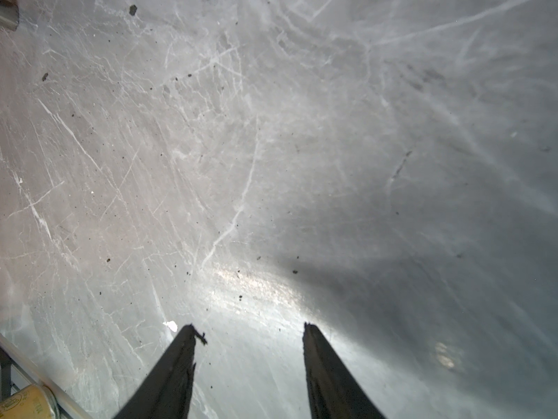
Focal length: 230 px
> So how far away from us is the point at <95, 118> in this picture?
roughly 7.0 in
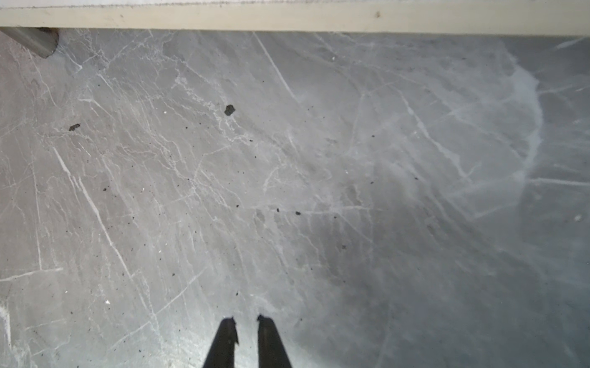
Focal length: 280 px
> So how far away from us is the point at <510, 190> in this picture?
roughly 5.7 in
